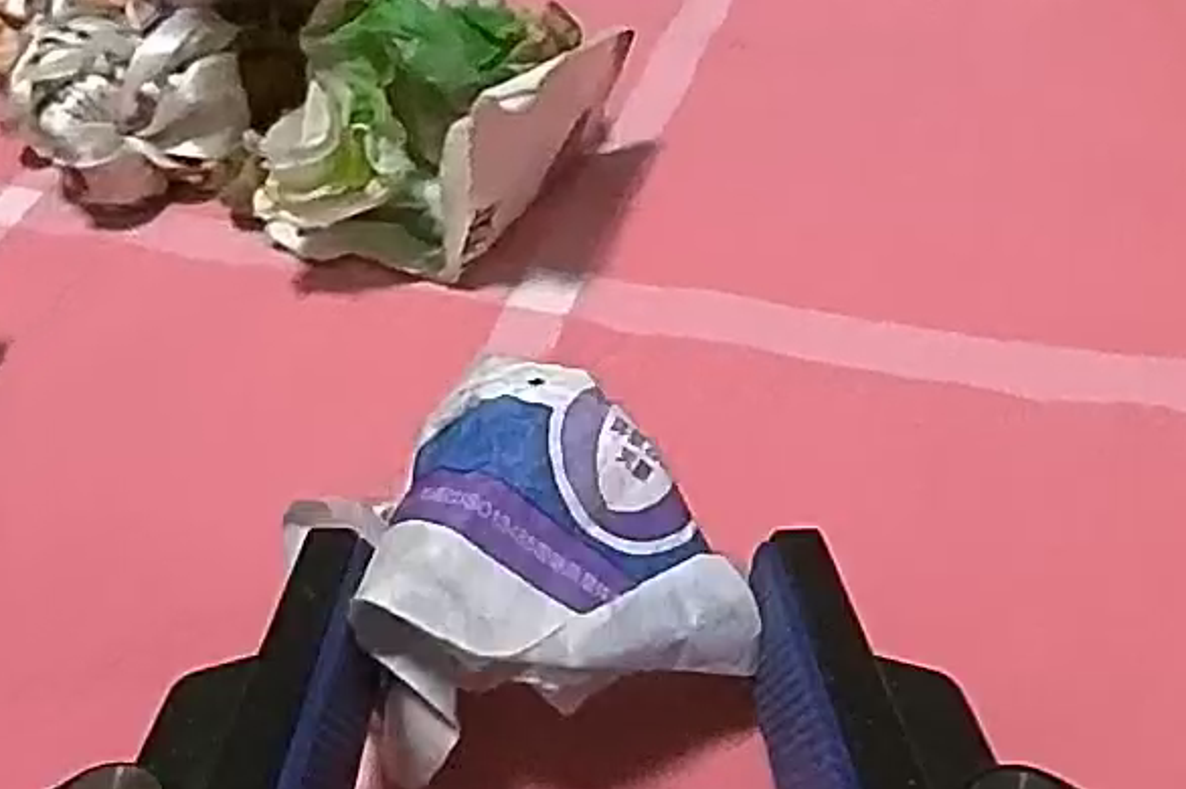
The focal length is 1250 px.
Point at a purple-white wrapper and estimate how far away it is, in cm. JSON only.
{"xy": [559, 533], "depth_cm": 10.6}
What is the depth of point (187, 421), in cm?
16.6
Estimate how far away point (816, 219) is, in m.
0.179
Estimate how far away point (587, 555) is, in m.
0.106
